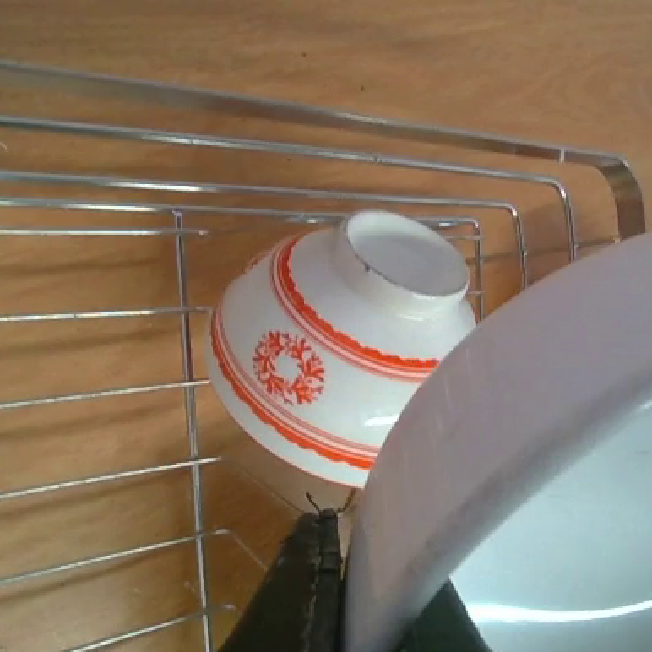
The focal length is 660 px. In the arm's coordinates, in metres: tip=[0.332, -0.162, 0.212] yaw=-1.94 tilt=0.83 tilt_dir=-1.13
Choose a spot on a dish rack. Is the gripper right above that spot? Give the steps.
Dish rack: at (51, 524)
Where the gripper would land: (50, 443)
Error right in the picture ~ 0.002 m
Error up in the picture ~ -0.031 m
Picture right, in the arm's axes = (cos(yaw), sin(yaw)) = (cos(-1.94), sin(-1.94)) = (-0.361, -0.933)
Picture up, in the arm's axes = (-sin(yaw), cos(yaw)) = (0.933, -0.361)
Move = error right * picture right + error up * picture up = 0.002 * (-0.361, -0.933) + (-0.031) * (0.933, -0.361) = (-0.030, 0.009) m
Target = tip + move = (0.332, -0.162) + (-0.030, 0.009) = (0.302, -0.153) m
Distance to move = sqrt((-0.030)**2 + 0.009**2) = 0.031 m
Lined up (within 0.02 m)? 0.031 >= 0.02, so no
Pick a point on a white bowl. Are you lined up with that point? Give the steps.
White bowl: at (333, 325)
Where the gripper would land: (50, 443)
Error right in the picture ~ 0.061 m
Error up in the picture ~ 0.043 m
Picture right, in the arm's axes = (cos(yaw), sin(yaw)) = (cos(-1.94), sin(-1.94)) = (-0.361, -0.933)
Picture up, in the arm's axes = (-sin(yaw), cos(yaw)) = (0.933, -0.361)
Move = error right * picture right + error up * picture up = 0.061 * (-0.361, -0.933) + 0.043 * (0.933, -0.361) = (0.018, -0.072) m
Target = tip + move = (0.332, -0.162) + (0.018, -0.072) = (0.350, -0.234) m
Distance to move = sqrt(0.018**2 + (-0.072)**2) = 0.074 m
Lined up (within 0.02 m)? 0.074 >= 0.02, so no
